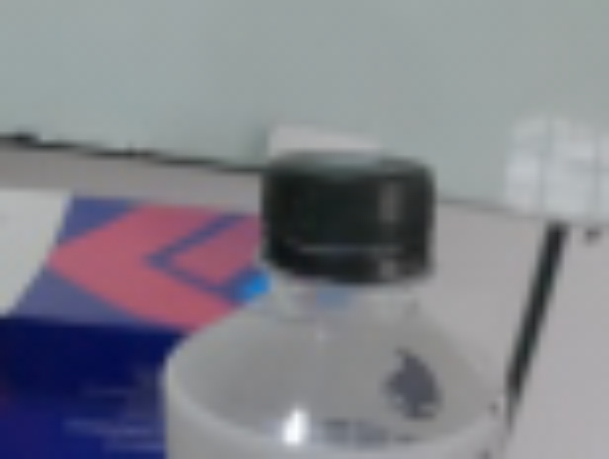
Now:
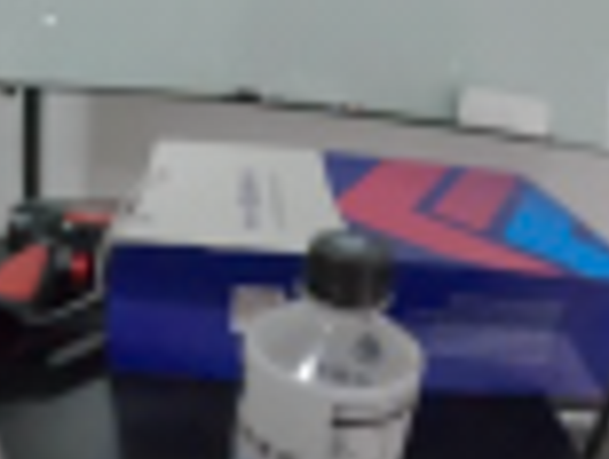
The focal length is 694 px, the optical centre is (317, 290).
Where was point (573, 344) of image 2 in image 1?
hidden
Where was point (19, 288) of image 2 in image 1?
out of view
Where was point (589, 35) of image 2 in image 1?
[432, 67]
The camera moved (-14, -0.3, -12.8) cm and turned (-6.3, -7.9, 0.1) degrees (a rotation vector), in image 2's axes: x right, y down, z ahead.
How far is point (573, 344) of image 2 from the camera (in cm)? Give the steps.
In image 1: hidden, so can't triangulate
Estimated depth ≈ 53.3 cm
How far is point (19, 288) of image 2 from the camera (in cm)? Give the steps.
In image 1: out of view, so can't triangulate
Estimated depth ≈ 48.4 cm
